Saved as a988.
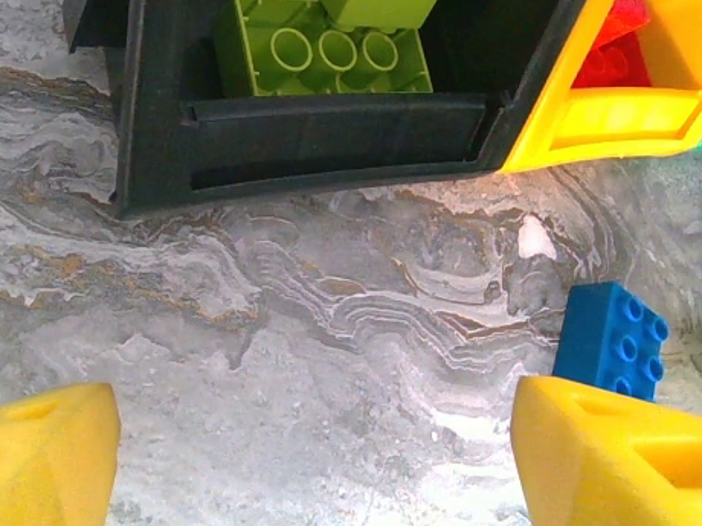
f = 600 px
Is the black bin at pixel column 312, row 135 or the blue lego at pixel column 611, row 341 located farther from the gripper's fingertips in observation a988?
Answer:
the blue lego
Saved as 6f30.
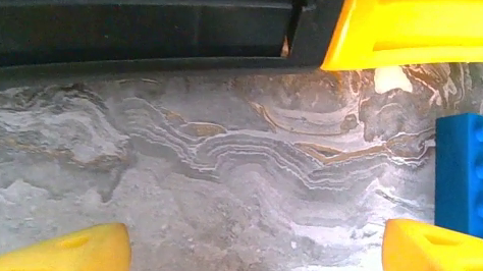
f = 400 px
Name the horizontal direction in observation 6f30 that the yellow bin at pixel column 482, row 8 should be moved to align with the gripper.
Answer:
left
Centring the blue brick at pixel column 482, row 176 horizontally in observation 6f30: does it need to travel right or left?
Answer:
left
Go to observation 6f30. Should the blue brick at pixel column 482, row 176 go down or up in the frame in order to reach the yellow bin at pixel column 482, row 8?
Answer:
up
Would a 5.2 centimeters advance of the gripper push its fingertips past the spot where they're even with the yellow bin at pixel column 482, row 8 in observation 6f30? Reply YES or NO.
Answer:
NO
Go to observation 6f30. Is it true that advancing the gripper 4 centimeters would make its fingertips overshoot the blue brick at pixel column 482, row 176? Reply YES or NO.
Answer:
NO
